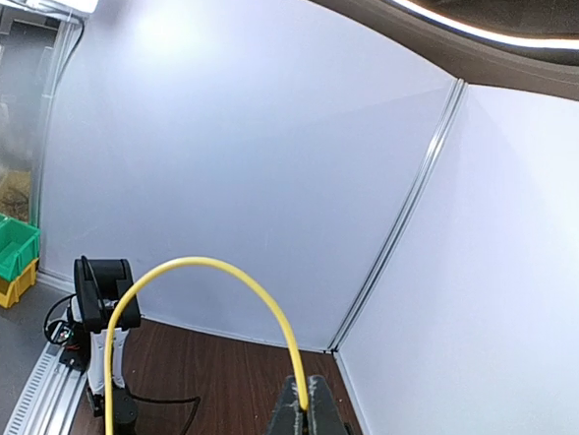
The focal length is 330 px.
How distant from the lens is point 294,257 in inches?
37.24

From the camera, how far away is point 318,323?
1.064 metres

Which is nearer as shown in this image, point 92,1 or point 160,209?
point 92,1

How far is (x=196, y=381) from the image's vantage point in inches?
29.53

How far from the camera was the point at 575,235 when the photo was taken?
42.2 centimetres

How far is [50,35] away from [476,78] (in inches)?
128.09

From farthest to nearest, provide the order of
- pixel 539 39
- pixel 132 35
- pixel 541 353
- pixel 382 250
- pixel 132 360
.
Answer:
pixel 539 39 → pixel 382 250 → pixel 132 360 → pixel 132 35 → pixel 541 353

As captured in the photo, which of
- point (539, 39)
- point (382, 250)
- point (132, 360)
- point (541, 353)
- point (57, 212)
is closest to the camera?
point (541, 353)

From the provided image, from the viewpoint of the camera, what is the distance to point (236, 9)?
665mm

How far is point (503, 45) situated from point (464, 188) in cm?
256.5

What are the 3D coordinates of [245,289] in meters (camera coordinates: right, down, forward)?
(-0.131, 0.213, 0.964)

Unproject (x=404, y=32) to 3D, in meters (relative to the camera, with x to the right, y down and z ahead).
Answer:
(1.101, -1.780, 2.751)

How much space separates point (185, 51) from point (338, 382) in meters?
1.003

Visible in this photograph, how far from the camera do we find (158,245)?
2.848 feet

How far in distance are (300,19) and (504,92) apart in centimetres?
52.5

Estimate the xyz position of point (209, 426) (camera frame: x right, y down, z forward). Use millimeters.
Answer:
(-183, 472, 640)

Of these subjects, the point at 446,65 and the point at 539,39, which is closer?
the point at 539,39

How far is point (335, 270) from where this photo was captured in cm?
99.0

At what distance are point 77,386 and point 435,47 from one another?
11.578 ft

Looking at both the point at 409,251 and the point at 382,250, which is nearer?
the point at 409,251

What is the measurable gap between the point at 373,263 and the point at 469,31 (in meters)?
2.715

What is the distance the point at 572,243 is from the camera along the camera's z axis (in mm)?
424

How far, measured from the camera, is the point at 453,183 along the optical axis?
781mm
